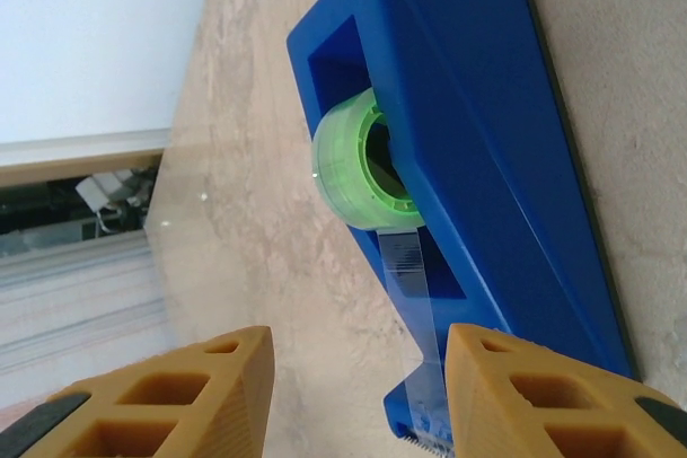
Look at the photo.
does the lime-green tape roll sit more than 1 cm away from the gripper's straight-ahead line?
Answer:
Yes
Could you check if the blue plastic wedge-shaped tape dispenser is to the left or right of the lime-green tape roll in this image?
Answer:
Right
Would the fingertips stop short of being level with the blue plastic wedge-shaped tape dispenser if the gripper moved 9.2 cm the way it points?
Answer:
No
